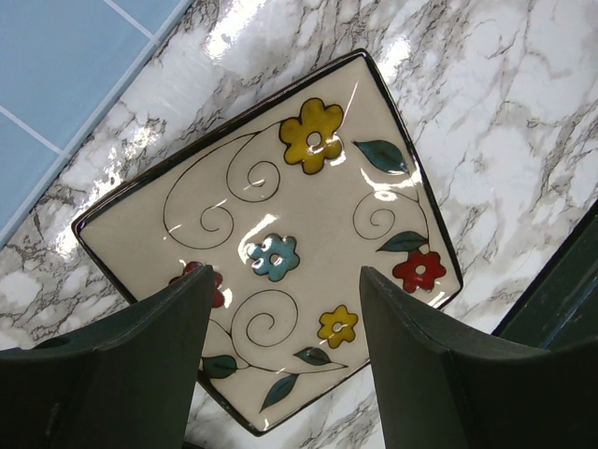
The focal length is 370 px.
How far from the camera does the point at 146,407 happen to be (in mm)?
86

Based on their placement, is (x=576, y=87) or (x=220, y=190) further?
(x=576, y=87)

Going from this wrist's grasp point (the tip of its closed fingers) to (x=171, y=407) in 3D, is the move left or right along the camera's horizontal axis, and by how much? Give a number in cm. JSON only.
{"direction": "left", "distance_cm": 3.1}

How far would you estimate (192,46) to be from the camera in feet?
0.72

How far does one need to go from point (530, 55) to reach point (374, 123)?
15.9 cm

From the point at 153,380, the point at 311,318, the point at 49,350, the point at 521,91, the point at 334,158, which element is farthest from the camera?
the point at 521,91

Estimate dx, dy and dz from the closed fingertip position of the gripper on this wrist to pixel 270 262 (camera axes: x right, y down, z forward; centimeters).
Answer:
(-1.5, 0.5, 10.8)

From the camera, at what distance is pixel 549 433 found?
0.04 metres

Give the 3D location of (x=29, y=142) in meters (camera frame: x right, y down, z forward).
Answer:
(-0.151, -0.048, 0.201)

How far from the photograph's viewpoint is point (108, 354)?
0.07 m

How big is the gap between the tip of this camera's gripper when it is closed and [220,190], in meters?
0.10

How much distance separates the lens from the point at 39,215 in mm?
216

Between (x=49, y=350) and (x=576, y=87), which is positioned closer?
(x=49, y=350)

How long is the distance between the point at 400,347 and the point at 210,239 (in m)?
0.17

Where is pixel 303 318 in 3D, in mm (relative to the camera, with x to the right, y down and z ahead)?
(1, 68, 277)

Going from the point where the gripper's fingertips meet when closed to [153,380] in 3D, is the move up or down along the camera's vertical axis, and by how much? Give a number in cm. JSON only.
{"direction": "down", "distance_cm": 1.9}

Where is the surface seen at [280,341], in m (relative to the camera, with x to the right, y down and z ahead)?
(-0.016, 0.085, 0.276)

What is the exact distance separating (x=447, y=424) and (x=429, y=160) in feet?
0.83

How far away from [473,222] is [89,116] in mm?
299

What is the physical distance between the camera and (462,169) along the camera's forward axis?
0.990 feet

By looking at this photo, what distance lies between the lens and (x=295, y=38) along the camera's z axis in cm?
23.5

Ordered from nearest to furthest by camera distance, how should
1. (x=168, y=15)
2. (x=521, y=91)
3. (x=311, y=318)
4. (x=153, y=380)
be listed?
(x=153, y=380), (x=168, y=15), (x=311, y=318), (x=521, y=91)

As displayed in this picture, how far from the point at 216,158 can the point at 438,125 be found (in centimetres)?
17.5

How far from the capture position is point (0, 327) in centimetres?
22.5

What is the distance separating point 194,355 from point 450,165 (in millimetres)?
252

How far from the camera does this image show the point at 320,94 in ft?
0.76

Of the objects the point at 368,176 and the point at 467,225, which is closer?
the point at 368,176
